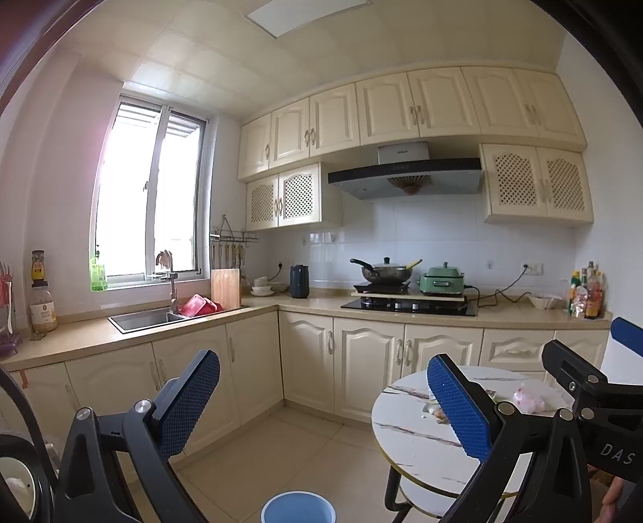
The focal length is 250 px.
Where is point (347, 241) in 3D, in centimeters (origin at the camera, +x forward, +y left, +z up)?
(192.6, -19.2, 30.4)

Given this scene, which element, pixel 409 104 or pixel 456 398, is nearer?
pixel 456 398

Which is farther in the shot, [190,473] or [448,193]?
[448,193]

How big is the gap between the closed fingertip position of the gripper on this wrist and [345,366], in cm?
133.1

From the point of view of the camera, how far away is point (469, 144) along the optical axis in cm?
110.7

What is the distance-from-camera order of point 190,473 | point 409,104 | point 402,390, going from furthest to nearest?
point 409,104, point 190,473, point 402,390

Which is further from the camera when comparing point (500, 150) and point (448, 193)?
point (448, 193)

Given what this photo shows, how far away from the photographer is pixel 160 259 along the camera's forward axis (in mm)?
1232

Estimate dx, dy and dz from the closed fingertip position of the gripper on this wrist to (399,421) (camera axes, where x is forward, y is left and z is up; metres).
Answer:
(0.372, -0.181, -0.294)

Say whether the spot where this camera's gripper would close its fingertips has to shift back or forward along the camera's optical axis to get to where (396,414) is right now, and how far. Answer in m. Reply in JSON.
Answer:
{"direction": "forward", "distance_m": 0.396}

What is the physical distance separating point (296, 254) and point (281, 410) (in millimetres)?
1284

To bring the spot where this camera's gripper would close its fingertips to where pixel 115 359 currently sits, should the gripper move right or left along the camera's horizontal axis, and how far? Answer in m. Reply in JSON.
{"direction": "left", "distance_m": 0.820}

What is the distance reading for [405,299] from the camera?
130.2cm

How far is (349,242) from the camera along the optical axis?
75.52 inches

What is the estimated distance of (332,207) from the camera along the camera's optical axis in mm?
1787

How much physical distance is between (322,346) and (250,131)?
183.5 centimetres

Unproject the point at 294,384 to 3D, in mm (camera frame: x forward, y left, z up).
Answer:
(1585, 188, -696)

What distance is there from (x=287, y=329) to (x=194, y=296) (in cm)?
62.8

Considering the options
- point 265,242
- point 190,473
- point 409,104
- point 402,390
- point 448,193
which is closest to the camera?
point 402,390

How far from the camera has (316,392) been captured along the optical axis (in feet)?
4.920

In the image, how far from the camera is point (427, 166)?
44.78 inches

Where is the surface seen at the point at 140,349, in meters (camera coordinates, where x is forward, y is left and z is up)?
(0.809, 0.752, -0.283)

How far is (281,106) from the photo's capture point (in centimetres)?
162.8

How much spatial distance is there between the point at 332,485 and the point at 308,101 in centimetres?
238.5

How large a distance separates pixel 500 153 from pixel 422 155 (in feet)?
1.614

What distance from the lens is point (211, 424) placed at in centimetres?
110.7

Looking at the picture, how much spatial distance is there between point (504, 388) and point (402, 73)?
68.41 inches
